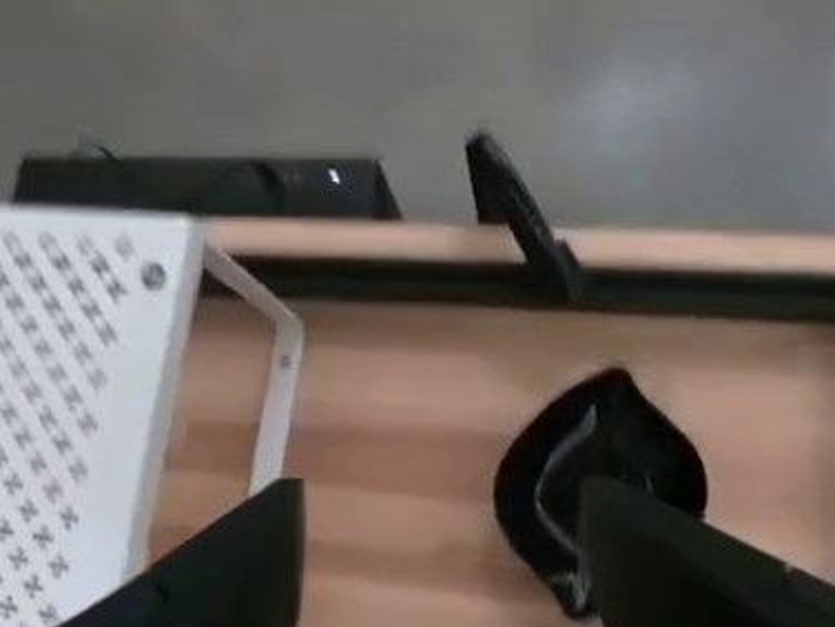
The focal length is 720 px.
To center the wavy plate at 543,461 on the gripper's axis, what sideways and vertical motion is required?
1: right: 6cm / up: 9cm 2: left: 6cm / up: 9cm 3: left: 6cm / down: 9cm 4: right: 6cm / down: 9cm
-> 4
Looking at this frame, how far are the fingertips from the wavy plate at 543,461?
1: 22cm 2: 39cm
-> 1
